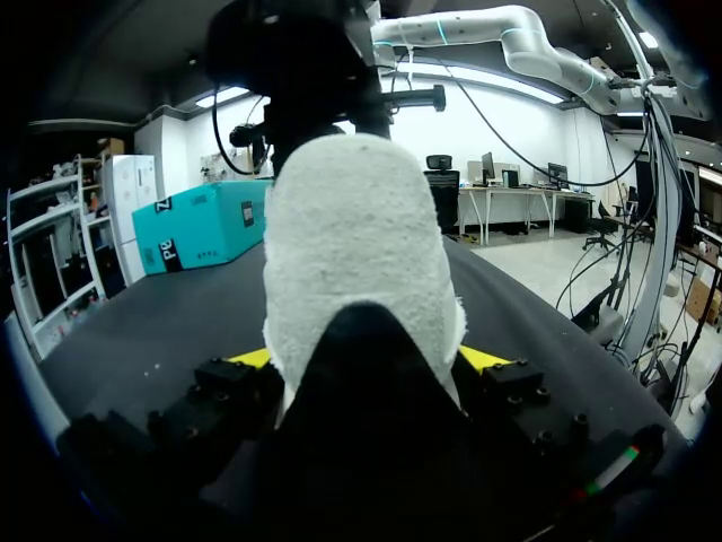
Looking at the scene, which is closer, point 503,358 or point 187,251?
point 503,358

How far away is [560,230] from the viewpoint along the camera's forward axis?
3051 millimetres

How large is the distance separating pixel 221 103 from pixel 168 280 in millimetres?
3787

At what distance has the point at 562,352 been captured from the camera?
112 mm

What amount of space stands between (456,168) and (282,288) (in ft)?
11.695

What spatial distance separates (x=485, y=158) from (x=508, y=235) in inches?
45.74

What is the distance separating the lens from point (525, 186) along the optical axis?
274.8 centimetres

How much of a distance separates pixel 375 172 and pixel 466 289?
0.190 metres

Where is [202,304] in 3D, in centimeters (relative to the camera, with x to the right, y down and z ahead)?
(-20.2, 4.8, 24.0)

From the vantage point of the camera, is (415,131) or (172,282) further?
(415,131)

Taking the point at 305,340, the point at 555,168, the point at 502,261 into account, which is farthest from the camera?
the point at 555,168

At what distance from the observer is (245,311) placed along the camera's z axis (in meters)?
0.221

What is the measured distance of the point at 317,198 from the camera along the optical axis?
6.2 cm

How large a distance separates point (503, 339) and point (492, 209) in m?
3.594

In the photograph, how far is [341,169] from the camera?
2.42 inches

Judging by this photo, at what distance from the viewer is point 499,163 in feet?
9.306

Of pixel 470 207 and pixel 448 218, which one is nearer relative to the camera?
pixel 448 218

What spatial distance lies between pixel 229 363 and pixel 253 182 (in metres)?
0.554

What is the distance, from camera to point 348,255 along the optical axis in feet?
0.204

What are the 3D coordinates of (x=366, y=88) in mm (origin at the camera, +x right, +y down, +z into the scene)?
(0, -99, 106)

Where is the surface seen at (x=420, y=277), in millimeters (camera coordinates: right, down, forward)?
(15, 3, 64)

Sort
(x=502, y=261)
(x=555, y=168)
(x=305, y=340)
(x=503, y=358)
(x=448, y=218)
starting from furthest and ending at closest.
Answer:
1. (x=555, y=168)
2. (x=448, y=218)
3. (x=502, y=261)
4. (x=503, y=358)
5. (x=305, y=340)

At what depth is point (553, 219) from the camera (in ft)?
8.939
